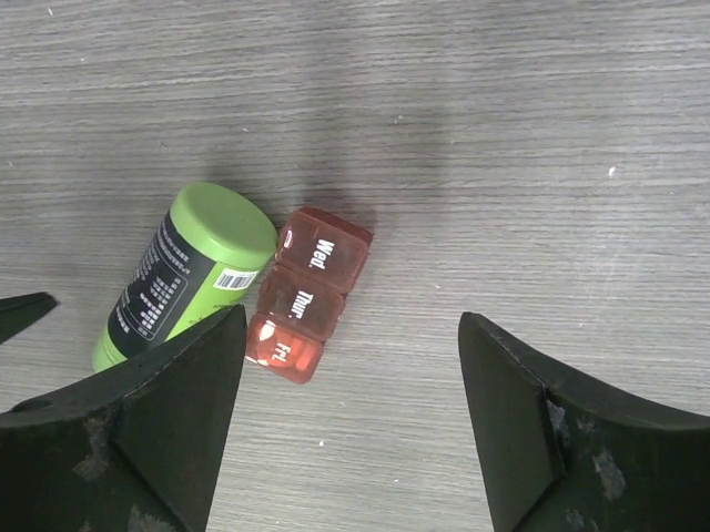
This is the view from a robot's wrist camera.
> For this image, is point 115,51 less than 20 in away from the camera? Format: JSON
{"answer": true}
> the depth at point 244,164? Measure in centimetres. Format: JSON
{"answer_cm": 23.5}
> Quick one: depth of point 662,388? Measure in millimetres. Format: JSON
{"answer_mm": 231}
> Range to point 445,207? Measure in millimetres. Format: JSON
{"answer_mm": 222}
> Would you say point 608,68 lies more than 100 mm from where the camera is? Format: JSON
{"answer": true}
